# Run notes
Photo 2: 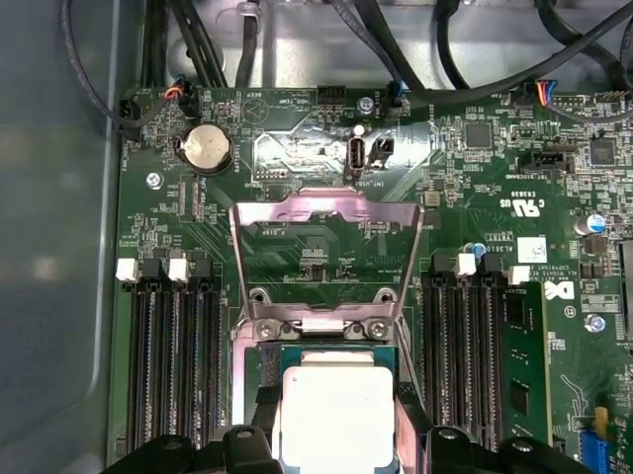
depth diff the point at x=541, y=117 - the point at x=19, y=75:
6.4 cm.
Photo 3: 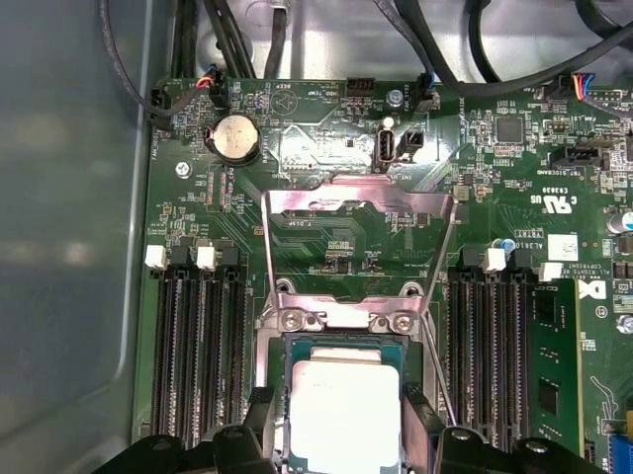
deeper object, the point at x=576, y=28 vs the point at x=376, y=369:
The point at x=576, y=28.
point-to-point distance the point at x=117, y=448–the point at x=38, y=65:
14.4 cm.
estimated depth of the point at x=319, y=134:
17.7 cm.
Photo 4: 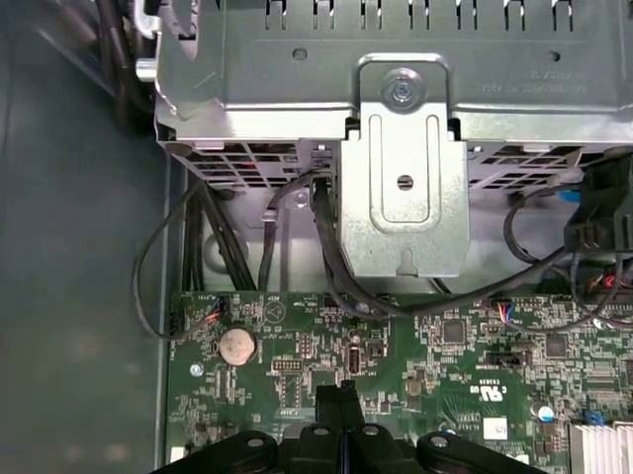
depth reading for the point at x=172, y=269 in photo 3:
16.3 cm.
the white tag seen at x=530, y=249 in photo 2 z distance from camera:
17.5 cm.
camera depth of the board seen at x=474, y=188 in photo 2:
17.7 cm.
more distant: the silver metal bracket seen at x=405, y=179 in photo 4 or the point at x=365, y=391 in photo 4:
The point at x=365, y=391 in photo 4.
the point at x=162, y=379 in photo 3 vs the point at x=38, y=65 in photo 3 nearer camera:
The point at x=38, y=65 in photo 3.
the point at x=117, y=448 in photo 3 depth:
15.9 cm.
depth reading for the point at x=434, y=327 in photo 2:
16.8 cm.
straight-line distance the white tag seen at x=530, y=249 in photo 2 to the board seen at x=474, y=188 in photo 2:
3.7 cm.
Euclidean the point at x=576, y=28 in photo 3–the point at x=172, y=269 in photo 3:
22.6 cm.
